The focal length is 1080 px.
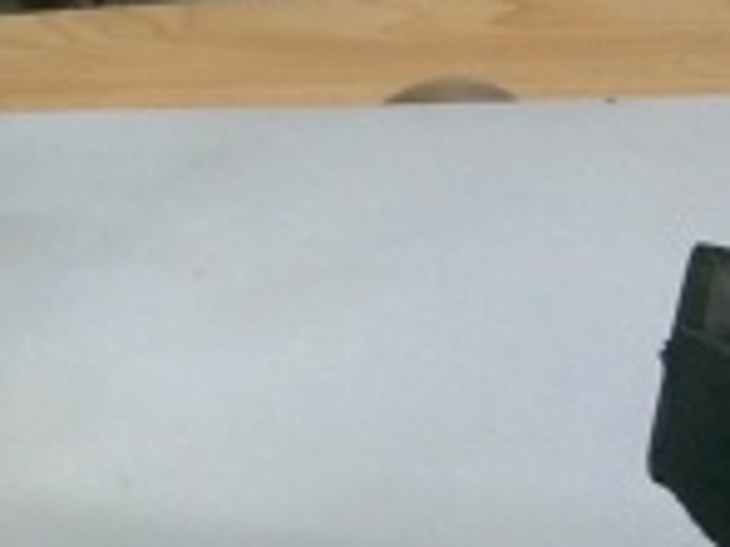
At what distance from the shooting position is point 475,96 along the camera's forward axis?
35.9 centimetres

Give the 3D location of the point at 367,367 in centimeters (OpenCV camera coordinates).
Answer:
(0.0, 2.2, 26.5)

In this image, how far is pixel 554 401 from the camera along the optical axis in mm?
252

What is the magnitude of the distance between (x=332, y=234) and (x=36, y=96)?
0.542 ft

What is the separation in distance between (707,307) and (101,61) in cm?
35.1

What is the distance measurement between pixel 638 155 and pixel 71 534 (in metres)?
0.178

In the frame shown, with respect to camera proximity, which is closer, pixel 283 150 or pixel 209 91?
pixel 283 150

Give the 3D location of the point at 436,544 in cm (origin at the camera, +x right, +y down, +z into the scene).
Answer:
(1.4, 5.6, 23.0)

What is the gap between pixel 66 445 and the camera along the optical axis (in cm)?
25.7

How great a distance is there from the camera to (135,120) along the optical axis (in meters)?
0.346

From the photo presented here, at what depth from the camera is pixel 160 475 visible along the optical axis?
0.815 feet

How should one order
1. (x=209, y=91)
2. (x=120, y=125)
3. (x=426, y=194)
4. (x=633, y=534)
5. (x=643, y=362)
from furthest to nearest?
(x=209, y=91) → (x=120, y=125) → (x=426, y=194) → (x=643, y=362) → (x=633, y=534)

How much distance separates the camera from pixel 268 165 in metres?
0.323

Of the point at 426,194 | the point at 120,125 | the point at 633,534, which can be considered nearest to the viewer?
the point at 633,534

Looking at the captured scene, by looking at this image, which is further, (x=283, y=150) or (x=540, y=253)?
(x=283, y=150)

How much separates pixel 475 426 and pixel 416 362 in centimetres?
2.3

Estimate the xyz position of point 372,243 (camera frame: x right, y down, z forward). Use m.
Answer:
(0.001, -0.008, 0.294)

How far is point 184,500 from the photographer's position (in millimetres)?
243

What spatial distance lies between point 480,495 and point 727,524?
14.4 cm

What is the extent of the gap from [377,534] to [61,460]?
3.09 inches

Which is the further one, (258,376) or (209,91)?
(209,91)

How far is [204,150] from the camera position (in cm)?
33.2

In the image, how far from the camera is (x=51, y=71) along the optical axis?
41.2 cm
